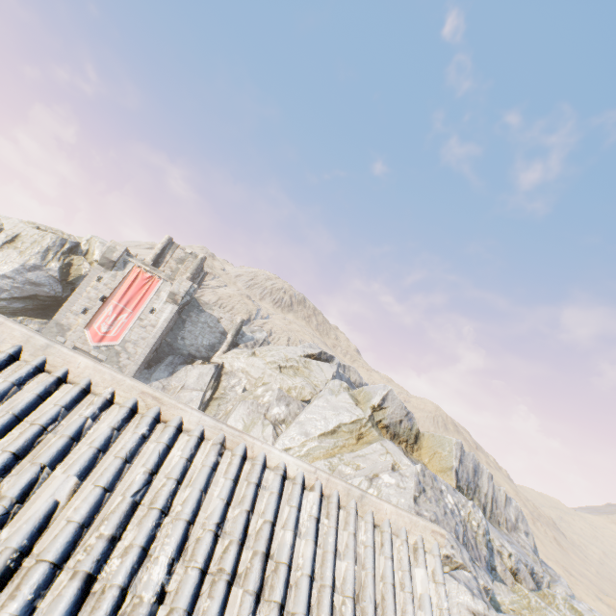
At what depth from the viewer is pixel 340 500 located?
2734 mm

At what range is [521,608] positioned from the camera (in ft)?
48.2

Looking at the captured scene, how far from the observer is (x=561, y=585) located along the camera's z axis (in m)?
20.0

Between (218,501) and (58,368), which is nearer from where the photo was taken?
(218,501)

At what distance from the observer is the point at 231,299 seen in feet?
256

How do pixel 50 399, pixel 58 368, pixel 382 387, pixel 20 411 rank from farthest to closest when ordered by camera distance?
pixel 382 387
pixel 58 368
pixel 50 399
pixel 20 411

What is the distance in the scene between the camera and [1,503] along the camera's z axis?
1.71m

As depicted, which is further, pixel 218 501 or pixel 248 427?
pixel 248 427

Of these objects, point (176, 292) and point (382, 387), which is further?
point (176, 292)

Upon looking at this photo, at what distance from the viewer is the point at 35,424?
204 cm

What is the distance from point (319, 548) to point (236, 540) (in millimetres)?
694

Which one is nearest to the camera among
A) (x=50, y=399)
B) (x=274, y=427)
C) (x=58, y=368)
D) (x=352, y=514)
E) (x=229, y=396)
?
(x=50, y=399)

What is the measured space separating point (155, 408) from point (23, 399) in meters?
0.83

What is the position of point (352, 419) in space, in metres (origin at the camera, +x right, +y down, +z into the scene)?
(3.37, 8.38, 23.22)

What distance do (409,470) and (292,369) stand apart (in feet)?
63.0

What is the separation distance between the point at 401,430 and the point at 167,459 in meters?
25.3

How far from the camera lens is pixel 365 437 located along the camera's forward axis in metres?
22.8

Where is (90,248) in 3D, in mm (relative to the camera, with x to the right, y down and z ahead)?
(-24906, -6793, 35344)

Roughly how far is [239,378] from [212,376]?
2.75m

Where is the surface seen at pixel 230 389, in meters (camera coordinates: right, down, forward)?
(-7.93, 8.33, 31.53)

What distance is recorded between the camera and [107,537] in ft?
5.92

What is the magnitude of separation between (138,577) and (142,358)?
108 feet

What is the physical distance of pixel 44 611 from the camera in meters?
1.54
